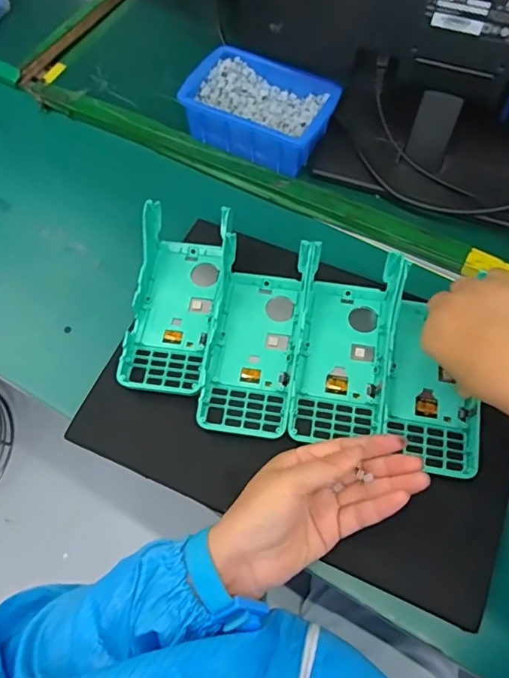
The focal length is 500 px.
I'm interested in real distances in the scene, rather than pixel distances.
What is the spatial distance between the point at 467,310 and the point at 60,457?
106.4 cm

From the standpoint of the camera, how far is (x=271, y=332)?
0.452m

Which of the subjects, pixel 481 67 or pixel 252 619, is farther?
pixel 481 67

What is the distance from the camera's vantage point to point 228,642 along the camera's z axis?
1.016 feet

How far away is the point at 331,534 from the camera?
35.6 cm

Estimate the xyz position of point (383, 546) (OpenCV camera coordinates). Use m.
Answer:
(0.099, 0.160, 0.384)

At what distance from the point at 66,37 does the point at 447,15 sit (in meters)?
0.470

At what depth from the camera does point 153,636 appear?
31.5 centimetres

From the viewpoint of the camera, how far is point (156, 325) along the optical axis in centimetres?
45.7

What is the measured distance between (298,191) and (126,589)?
39.5 cm

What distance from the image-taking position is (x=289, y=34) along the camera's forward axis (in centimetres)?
49.4

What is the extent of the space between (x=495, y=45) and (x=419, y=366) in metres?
0.275

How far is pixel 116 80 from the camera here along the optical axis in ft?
2.128

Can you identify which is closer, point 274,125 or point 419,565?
point 419,565

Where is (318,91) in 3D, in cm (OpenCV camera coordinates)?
(6.8, -26.4, 54.1)

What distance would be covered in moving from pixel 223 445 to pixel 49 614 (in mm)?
175

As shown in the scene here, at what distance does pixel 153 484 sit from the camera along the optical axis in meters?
1.203

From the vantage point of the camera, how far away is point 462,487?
0.394m

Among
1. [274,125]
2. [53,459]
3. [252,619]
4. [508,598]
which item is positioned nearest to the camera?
[252,619]

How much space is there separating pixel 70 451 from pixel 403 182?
3.219 feet

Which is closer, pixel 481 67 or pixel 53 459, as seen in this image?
pixel 481 67

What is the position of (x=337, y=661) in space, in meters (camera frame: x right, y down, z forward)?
(0.056, 0.218, 0.336)

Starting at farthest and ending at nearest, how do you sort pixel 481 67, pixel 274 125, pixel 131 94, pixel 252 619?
pixel 131 94, pixel 274 125, pixel 481 67, pixel 252 619
